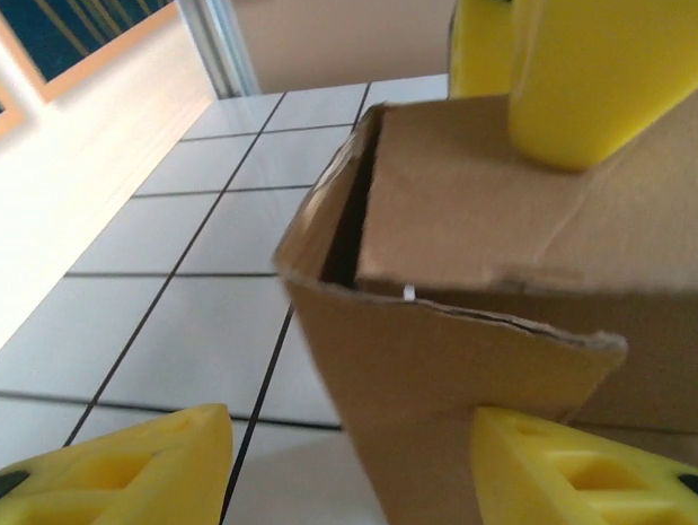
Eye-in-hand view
Could you estimate how far the spot at pixel (646, 176) is from the camera?
Around 7.1 cm.

The spot at pixel (315, 238) and the spot at pixel (28, 365): which is further from the camera?
The spot at pixel (28, 365).

If I drew a straight line from the spot at pixel (315, 238) to the spot at pixel (394, 116), how long would it be?
Around 3.5 cm.

Depth of the spot at pixel (438, 419) from the viewer?
Around 9.0 cm.

Which of the spot at pixel (69, 366) and the spot at pixel (394, 116) is at the front, depth-wise?
The spot at pixel (394, 116).

Guess how far the spot at pixel (14, 97) is from the lens.
Around 30.6 cm.

